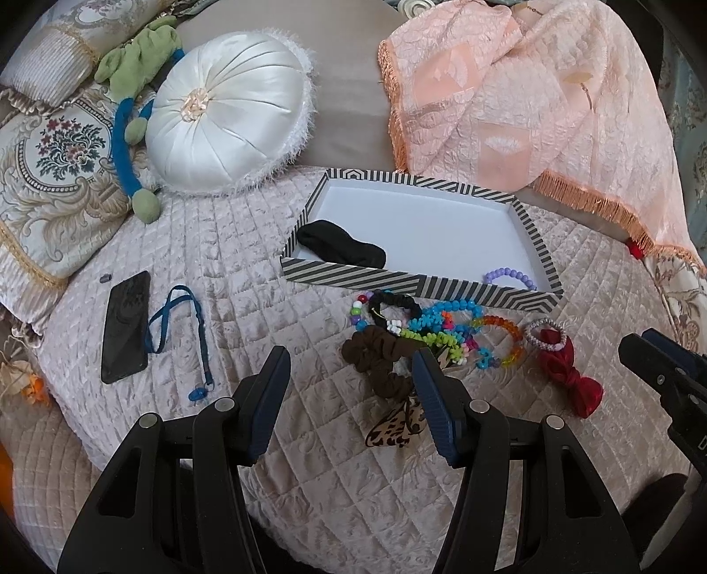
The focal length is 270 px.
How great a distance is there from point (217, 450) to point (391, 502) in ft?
0.551

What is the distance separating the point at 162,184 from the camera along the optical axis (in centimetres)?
43.7

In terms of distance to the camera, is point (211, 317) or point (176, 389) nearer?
point (176, 389)

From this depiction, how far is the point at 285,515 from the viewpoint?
0.499 ft

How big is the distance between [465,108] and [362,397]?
49.0 cm

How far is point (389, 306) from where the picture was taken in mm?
282

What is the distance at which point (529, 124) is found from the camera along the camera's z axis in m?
0.347

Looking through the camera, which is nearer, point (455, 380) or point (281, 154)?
point (455, 380)

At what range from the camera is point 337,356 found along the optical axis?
0.784 ft

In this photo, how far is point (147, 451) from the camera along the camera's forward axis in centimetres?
5.0

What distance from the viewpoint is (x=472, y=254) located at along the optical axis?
33.4cm

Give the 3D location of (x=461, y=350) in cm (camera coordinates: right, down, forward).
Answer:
(9.3, 5.1, 21.1)

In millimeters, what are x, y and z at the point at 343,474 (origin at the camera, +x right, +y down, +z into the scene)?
(-5, 140, 172)

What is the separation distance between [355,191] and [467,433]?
41.7cm

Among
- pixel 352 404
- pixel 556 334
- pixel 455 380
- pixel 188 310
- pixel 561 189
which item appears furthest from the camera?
pixel 561 189

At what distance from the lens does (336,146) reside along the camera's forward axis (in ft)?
1.738

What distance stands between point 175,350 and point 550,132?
0.648 m

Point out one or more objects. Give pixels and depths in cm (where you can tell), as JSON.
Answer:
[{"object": "striped box", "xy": [416, 287], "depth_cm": 27.5}, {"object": "lilac bracelet", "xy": [513, 274]}, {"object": "quilt", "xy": [265, 287], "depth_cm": 29.9}, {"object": "black scrunchie", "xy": [340, 244], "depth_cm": 28.3}, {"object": "whole phone", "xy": [126, 327], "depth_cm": 24.7}, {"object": "red bow", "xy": [570, 375], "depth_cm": 19.2}]
